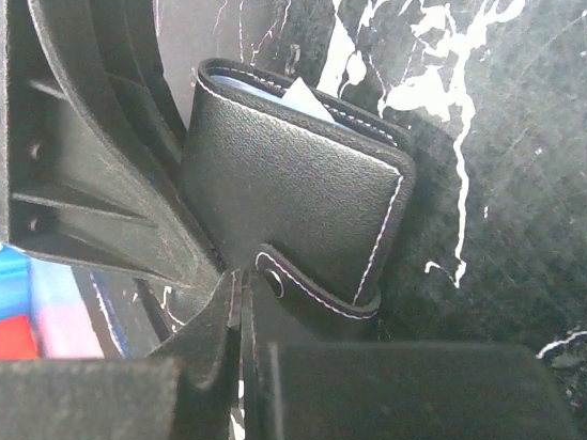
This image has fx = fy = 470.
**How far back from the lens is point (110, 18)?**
Approximately 14.6 cm

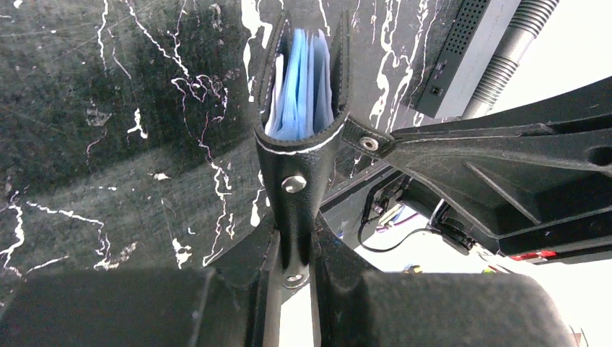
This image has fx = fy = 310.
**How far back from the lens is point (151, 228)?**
Approximately 18.9 cm

